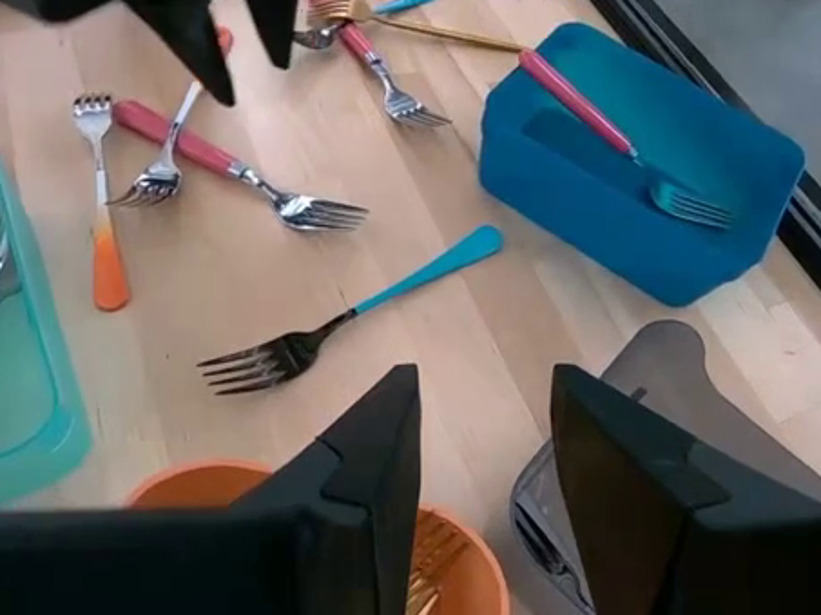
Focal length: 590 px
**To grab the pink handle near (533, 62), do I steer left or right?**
right

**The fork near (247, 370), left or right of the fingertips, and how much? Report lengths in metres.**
0.109 to the left

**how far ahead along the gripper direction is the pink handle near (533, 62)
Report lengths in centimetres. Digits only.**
30.7

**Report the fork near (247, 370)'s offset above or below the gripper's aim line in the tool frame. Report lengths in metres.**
0.090 down

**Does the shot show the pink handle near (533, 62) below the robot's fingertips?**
no

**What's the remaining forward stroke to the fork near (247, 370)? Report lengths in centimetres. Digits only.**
18.9

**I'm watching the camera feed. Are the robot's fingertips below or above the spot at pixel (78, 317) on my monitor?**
below

